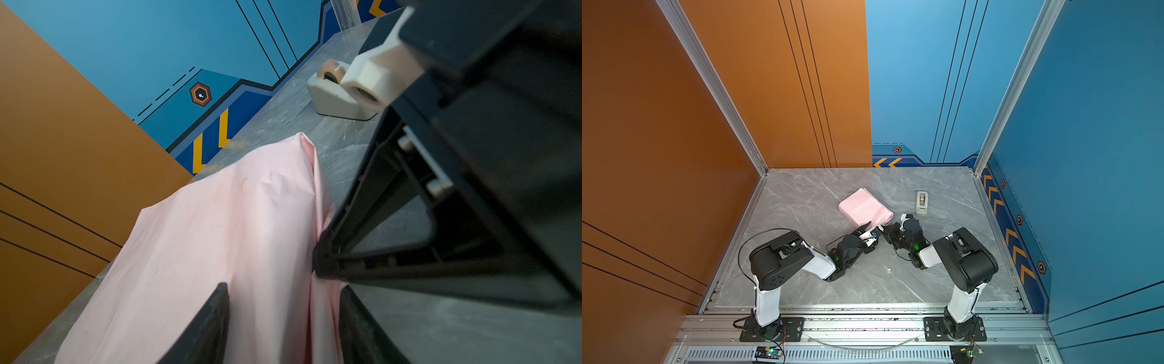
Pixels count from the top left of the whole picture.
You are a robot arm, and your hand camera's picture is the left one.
**how much do we shift the wrist sideways to center the fingers on the dispenser at pixel (333, 94)**
Centering the tool tip on the dispenser at pixel (333, 94) calls for a sideways translation of 7 centimeters to the right.

**How much more forward travel do the fingers need to be level with the dispenser at pixel (333, 94)?**
The forward offset of the dispenser at pixel (333, 94) from the gripper's fingertips along the tool axis is 23 centimeters.

